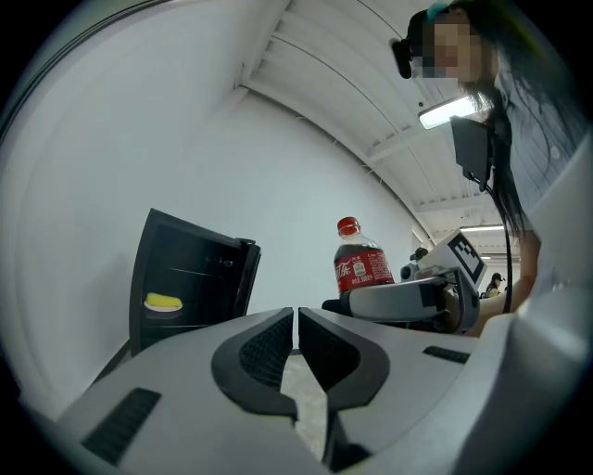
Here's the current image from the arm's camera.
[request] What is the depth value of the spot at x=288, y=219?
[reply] about 133 centimetres
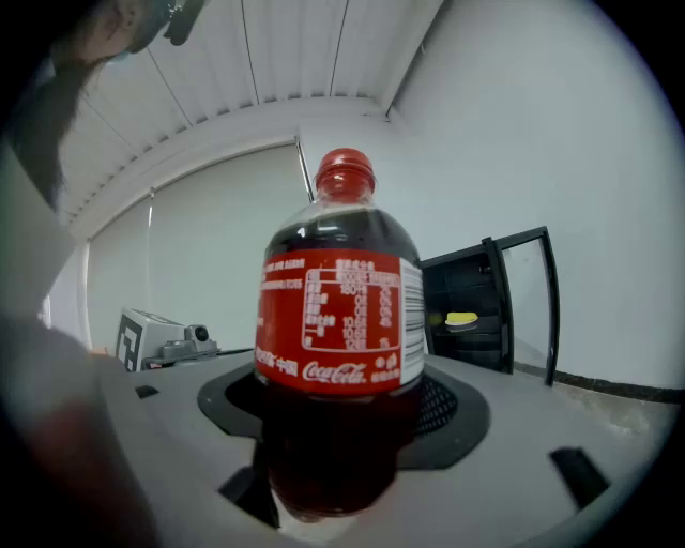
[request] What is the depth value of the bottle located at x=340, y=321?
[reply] about 6 centimetres
